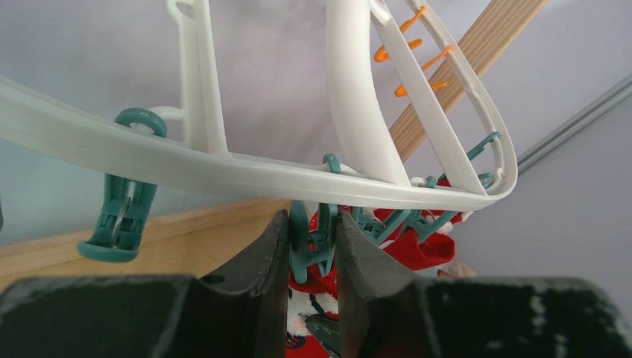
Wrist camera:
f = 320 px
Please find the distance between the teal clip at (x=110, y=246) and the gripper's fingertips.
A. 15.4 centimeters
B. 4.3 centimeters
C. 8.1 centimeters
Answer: C
